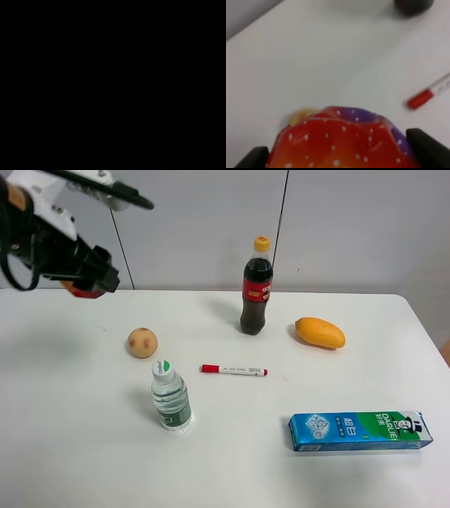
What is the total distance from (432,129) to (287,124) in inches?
8.41

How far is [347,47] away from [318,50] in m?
0.047

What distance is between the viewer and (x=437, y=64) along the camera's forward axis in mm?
379

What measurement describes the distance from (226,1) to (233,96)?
153mm

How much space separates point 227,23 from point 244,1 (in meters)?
0.049

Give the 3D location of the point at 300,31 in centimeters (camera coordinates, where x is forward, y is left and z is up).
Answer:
(42.5, 6.4, 8.8)

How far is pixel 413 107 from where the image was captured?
360mm

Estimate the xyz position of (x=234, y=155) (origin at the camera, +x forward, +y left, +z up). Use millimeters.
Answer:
(397, 159, -109)

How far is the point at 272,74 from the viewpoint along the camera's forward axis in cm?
41.6

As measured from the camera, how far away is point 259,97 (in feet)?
1.348

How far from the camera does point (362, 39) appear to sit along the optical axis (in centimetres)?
40.7

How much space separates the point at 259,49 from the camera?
1.409 ft

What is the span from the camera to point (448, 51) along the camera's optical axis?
0.381 m

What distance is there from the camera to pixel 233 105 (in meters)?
0.415

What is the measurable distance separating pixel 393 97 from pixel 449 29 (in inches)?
5.41

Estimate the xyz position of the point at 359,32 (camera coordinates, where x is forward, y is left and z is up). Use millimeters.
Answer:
(410, -35, 84)

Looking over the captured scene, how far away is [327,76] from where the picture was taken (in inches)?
15.77

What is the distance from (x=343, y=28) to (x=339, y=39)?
19 mm
